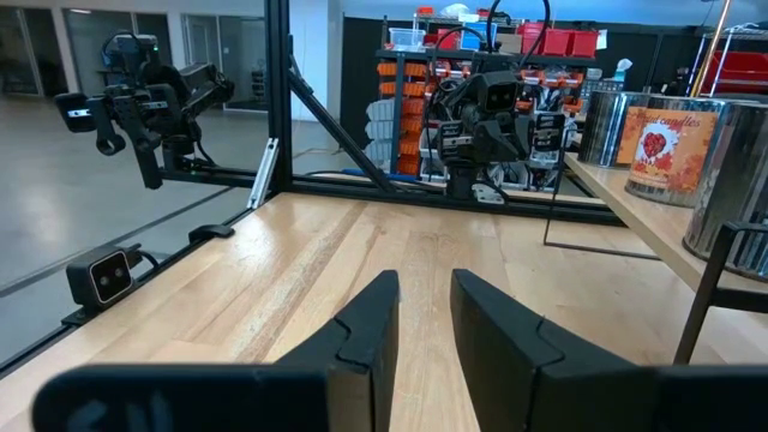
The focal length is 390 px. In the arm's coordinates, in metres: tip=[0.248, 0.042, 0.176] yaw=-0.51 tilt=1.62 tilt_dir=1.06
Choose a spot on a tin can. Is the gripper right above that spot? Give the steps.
Tin can: at (673, 130)
Where the gripper would land: below the image
Error right in the image ≈ 0.228 m
Error up in the image ≈ 0.227 m
Image right, in the arm's axes = (cos(yaw), sin(yaw)) = (cos(-0.51), sin(-0.51)) = (0.873, -0.488)
Image up, in the arm's axes = (-sin(yaw), cos(yaw)) = (0.488, 0.873)
Move = error right · image right + error up · image up = 0.228 · (0.873, -0.488) + 0.227 · (0.488, 0.873) = (0.310, 0.087) m
New position = tip + move = (0.248, 0.042) + (0.310, 0.087) = (0.558, 0.129) m
Length of the move = √(0.310² + 0.087²) = 0.322 m
Lined up (within 0.02 m)? 0.322 ≥ 0.02, so no
